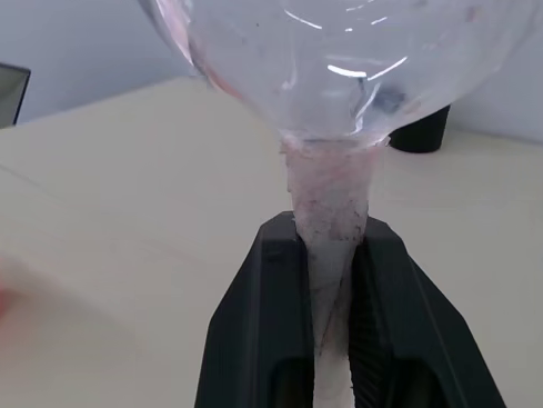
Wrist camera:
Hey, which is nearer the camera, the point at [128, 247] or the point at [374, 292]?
The point at [374, 292].
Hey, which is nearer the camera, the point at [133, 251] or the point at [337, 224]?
The point at [337, 224].
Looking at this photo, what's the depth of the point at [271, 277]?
2.7 in.
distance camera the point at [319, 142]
2.8 in.
